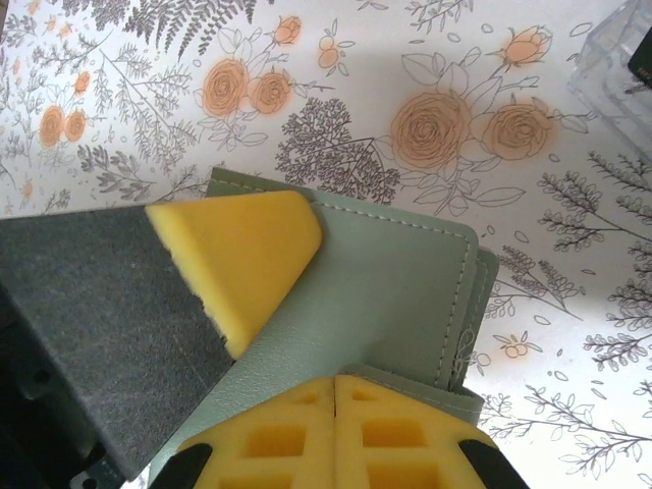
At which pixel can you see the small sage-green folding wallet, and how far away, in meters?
(392, 296), 0.104 meters

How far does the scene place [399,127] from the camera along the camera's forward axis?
207 mm

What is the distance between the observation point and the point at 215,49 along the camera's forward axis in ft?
0.90

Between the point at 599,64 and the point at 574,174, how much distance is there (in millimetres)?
48

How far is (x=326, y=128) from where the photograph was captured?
228mm

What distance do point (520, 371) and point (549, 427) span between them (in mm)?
24

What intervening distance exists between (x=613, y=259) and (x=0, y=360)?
19.8 cm

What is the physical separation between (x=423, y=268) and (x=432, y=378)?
0.03 m

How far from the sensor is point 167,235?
0.08m

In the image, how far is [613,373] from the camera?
0.513 ft

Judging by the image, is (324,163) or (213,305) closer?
(213,305)

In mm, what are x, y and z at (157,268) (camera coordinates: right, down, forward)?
(-33, 5, 77)

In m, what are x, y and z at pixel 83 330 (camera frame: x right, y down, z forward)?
(-0.047, 0.016, 0.074)

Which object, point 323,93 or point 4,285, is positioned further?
point 323,93

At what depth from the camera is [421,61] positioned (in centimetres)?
20.4

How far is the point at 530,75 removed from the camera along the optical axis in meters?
0.18

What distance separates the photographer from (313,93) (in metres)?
0.23

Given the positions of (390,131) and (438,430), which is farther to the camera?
(390,131)
